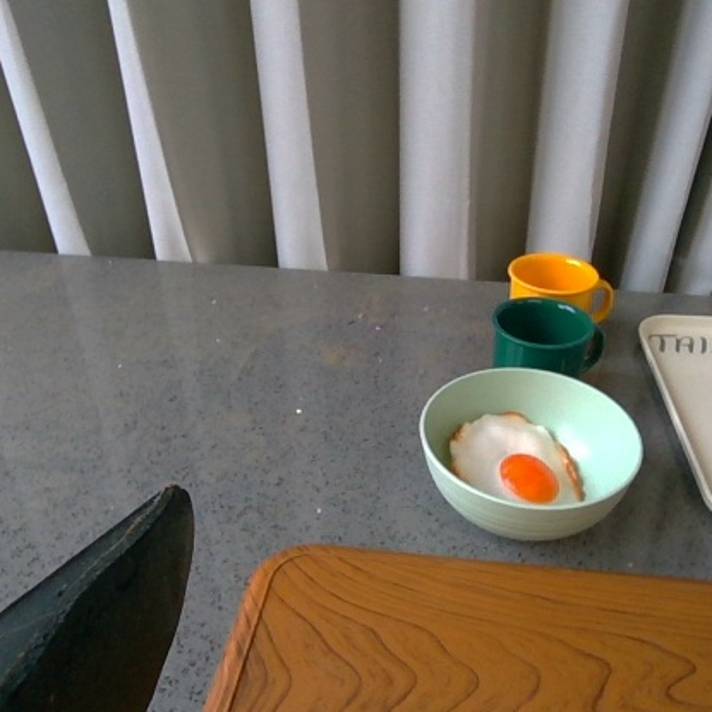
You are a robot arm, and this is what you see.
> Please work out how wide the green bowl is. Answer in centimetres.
approximately 12.7 centimeters
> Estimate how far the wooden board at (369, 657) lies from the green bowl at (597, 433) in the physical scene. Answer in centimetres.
approximately 20.1 centimeters
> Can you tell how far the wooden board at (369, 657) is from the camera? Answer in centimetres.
approximately 32.1 centimeters
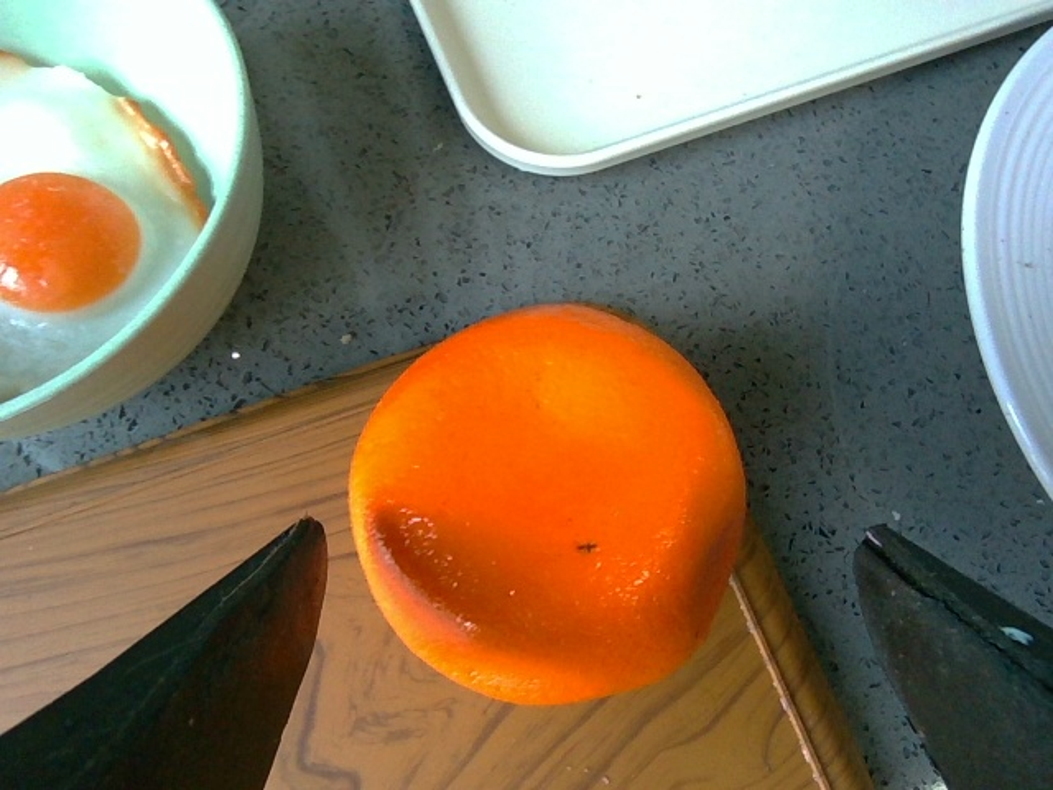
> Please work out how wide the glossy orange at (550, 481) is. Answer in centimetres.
approximately 6.6 centimeters
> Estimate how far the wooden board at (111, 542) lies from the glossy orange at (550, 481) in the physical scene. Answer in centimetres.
approximately 11.7 centimeters
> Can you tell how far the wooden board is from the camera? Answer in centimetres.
approximately 15.5 centimeters
